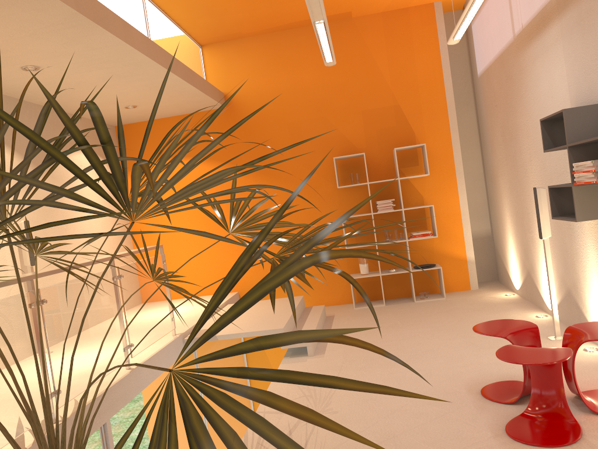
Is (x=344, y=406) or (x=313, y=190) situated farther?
(x=313, y=190)

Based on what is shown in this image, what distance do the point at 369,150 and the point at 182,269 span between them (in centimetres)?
314

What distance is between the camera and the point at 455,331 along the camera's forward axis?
512cm

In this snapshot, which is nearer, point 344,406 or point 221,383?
point 221,383

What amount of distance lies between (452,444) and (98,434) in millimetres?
2313

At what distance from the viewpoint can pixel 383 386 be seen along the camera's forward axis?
884mm

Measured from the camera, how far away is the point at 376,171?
7.04 metres

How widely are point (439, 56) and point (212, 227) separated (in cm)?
386

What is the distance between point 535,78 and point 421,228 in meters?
2.70

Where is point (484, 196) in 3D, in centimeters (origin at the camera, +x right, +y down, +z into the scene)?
(264, -40, 736)

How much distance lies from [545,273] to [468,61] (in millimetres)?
3489

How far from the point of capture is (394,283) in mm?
7093

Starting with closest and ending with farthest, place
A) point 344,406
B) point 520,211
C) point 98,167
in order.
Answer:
point 98,167 → point 344,406 → point 520,211

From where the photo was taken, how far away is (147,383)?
424 cm

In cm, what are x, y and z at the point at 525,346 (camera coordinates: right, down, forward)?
(144, 77, 329)

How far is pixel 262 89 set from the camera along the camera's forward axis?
7183 mm

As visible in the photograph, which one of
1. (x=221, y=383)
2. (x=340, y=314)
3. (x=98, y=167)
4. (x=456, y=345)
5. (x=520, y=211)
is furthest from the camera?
(x=340, y=314)

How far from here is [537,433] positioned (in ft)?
9.38

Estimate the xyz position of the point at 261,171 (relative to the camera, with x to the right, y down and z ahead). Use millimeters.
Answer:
(-527, -748, 7247)

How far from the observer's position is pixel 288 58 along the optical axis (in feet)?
23.3

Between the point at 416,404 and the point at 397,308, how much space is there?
2990 millimetres

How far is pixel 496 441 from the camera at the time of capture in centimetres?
285

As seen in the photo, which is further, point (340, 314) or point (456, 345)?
point (340, 314)
